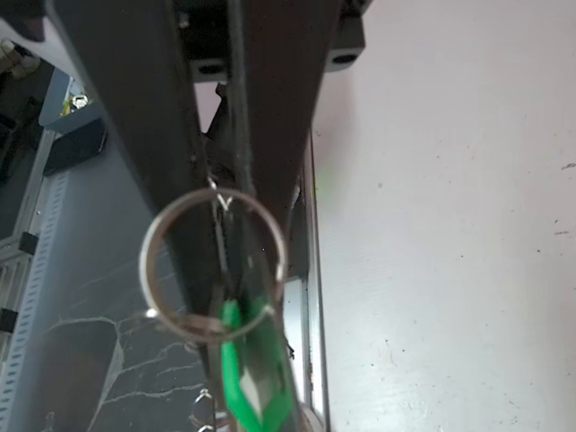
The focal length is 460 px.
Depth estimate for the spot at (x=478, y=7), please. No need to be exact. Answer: Roughly 19 inches from the viewpoint.
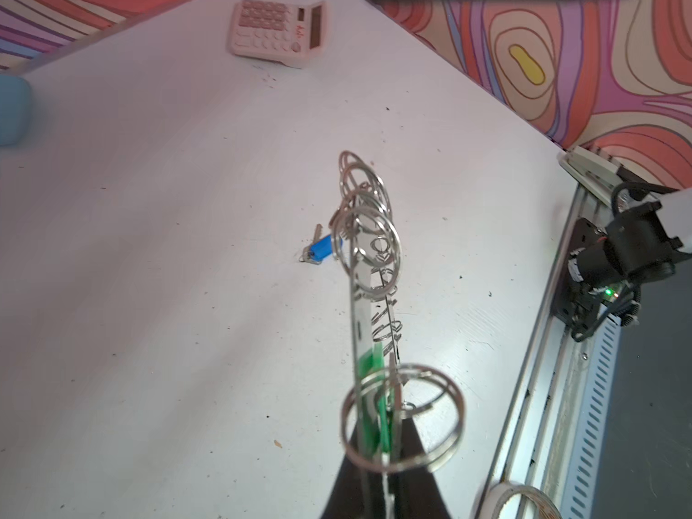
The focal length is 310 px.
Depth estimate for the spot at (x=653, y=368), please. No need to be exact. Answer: Roughly 16 inches from the viewpoint.
